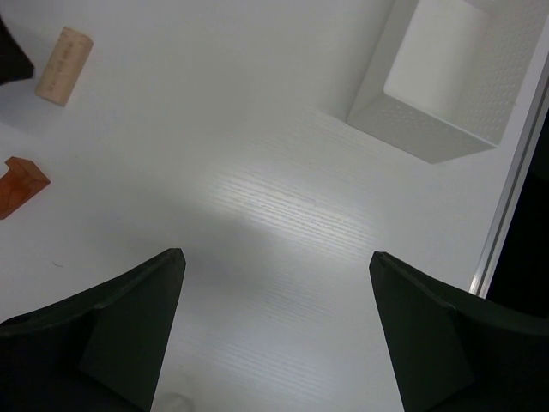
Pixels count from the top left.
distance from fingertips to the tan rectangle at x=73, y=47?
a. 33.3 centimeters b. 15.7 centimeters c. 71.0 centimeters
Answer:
a.
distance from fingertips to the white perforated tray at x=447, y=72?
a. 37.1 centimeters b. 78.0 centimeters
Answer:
a.
